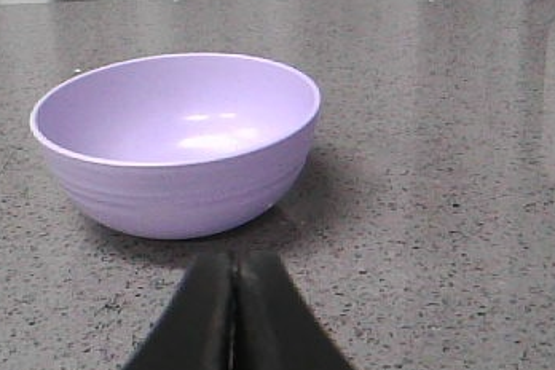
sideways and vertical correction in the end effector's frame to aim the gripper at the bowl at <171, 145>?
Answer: 3.1 cm left and 9.4 cm down.
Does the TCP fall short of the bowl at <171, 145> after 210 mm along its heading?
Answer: Yes.
